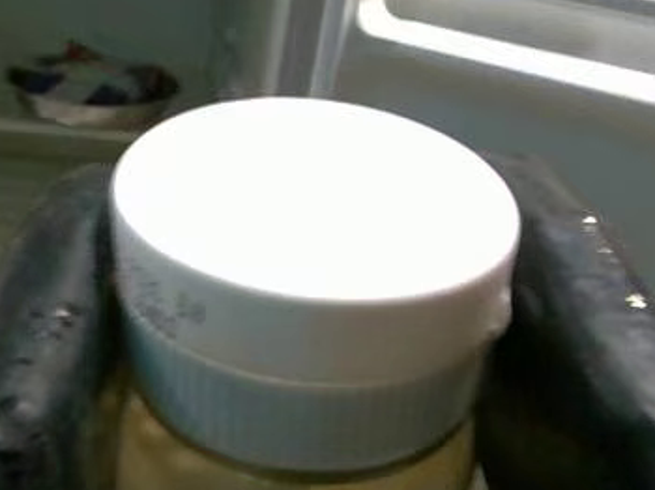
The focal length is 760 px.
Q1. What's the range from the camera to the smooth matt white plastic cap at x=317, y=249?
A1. The camera is 2.4 inches from the smooth matt white plastic cap at x=317, y=249.

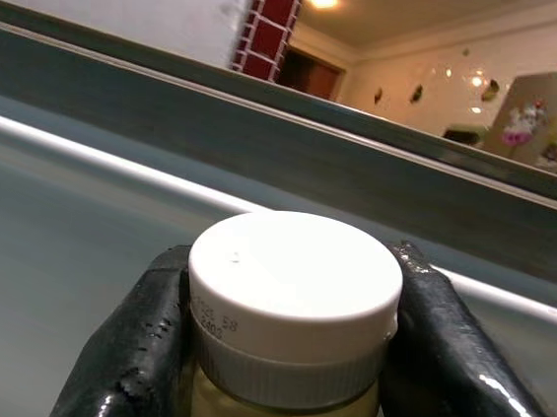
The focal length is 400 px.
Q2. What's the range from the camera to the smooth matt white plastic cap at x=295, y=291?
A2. The camera is 2.5 inches from the smooth matt white plastic cap at x=295, y=291.

